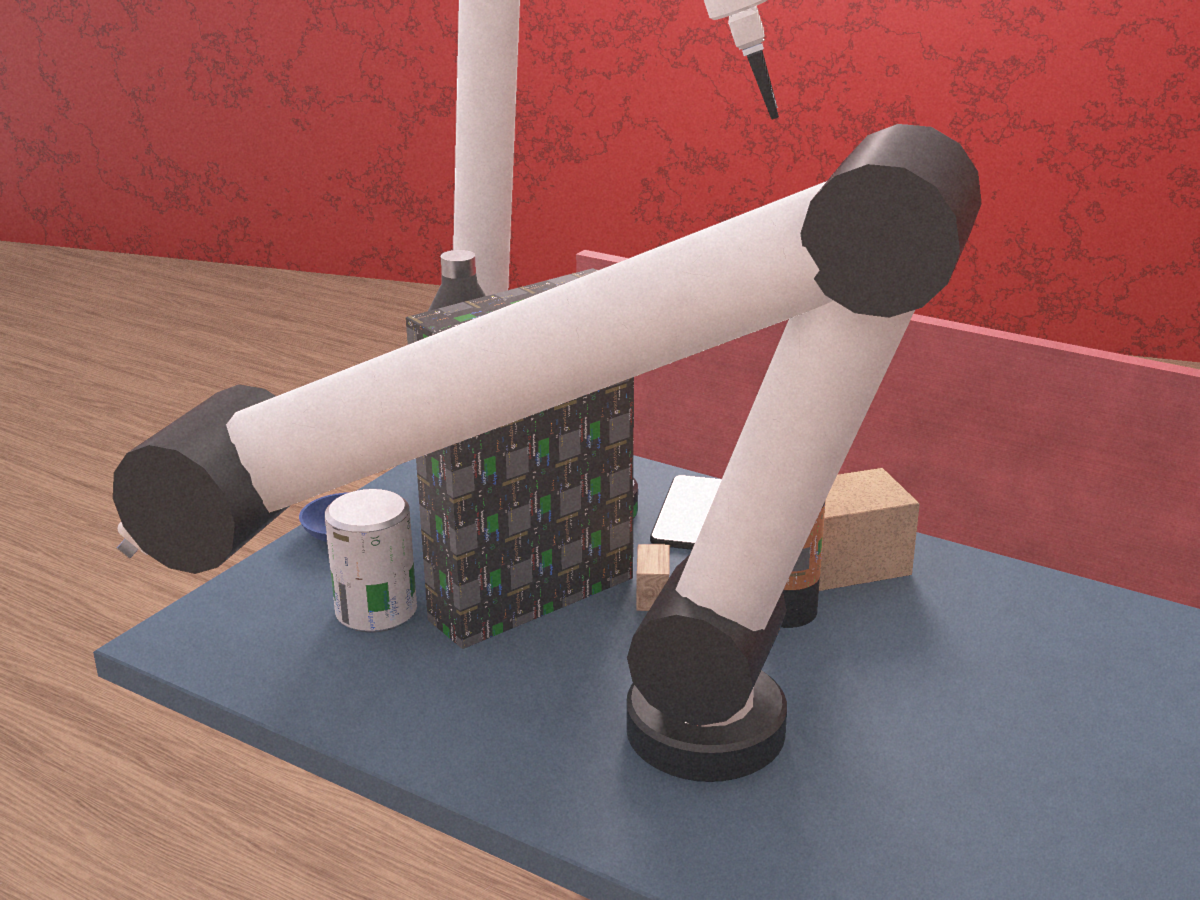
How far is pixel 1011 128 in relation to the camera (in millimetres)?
3982

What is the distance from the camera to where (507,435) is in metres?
1.184

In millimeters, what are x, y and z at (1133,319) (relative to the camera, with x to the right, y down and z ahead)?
(1550, -379, 4111)

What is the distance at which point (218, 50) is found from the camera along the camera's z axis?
15.115 ft

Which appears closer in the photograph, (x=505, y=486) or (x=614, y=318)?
(x=614, y=318)

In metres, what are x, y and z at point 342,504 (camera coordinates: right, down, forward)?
(-0.227, 0.048, 1.249)

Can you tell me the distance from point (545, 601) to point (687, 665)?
0.263 meters

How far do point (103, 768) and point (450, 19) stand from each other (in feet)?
8.699

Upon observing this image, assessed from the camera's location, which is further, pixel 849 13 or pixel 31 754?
pixel 849 13

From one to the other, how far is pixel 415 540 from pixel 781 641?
1.275 ft

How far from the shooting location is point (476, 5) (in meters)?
1.325

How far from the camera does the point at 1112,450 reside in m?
1.516

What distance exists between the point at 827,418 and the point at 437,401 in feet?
0.846

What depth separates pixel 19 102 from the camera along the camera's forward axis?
492.0 centimetres

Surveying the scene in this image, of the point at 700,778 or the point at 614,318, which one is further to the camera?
the point at 700,778

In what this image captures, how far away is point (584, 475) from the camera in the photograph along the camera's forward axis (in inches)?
49.41

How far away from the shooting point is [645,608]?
4.236ft
